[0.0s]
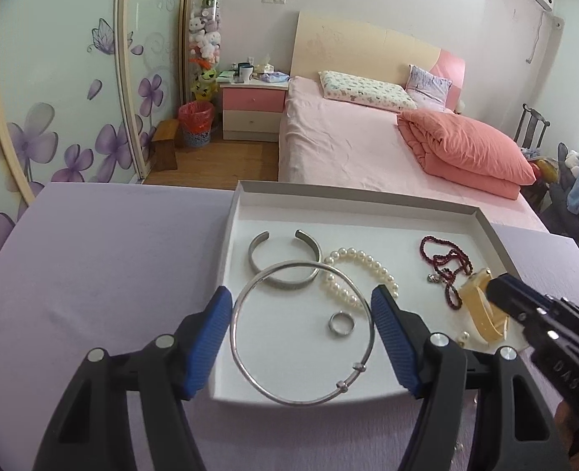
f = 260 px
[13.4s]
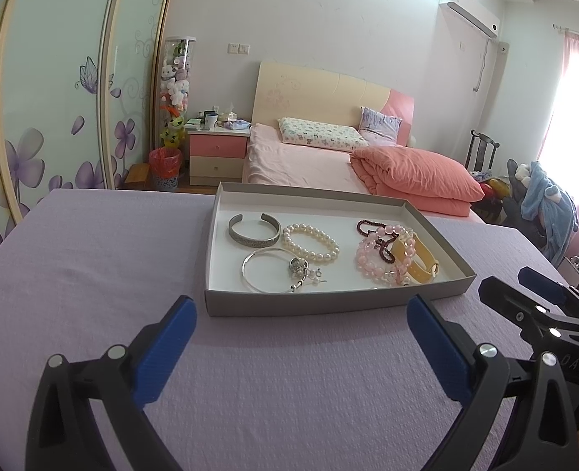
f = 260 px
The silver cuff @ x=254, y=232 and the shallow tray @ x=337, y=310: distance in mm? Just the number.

150

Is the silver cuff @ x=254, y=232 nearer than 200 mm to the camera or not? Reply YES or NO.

NO.

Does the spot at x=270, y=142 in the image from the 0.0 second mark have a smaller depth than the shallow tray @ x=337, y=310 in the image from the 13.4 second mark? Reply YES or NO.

NO.

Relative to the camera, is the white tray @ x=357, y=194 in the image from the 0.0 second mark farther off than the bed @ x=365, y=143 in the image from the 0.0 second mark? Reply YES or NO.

NO.

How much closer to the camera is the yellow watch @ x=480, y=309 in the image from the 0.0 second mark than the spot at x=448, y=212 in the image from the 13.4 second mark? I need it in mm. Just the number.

1036

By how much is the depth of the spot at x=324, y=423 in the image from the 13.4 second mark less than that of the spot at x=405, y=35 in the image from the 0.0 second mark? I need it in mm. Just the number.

1218

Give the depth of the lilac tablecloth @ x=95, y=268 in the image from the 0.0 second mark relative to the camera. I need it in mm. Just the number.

202

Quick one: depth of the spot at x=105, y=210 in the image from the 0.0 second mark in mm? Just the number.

254

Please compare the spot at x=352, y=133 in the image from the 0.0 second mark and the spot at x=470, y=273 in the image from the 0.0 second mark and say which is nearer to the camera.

spot at x=470, y=273 in the image from the 0.0 second mark

